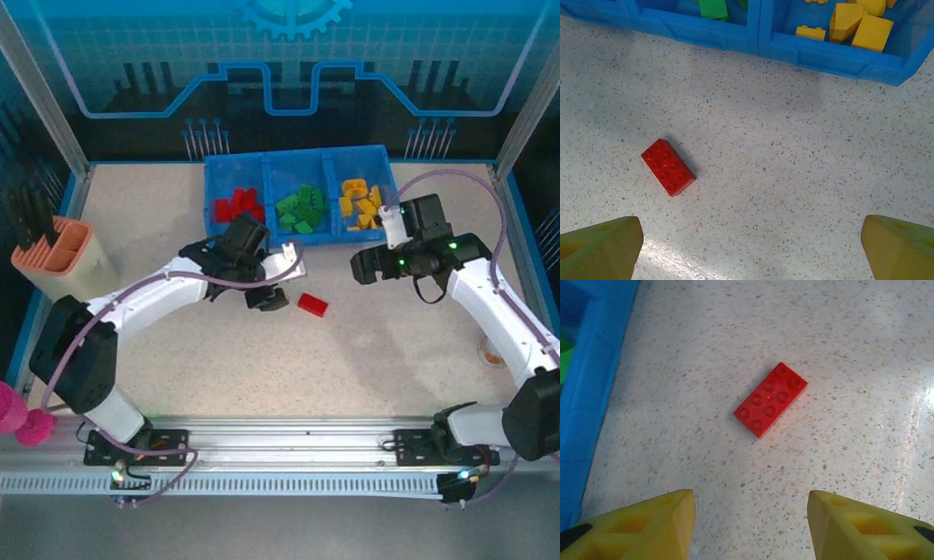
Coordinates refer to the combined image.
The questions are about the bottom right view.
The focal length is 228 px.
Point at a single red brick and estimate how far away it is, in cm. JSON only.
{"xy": [770, 400], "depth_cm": 19.6}
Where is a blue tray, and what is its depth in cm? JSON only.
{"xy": [589, 367], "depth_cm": 19.2}
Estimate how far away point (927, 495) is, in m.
0.183
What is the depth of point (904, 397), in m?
0.197
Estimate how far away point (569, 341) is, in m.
0.247
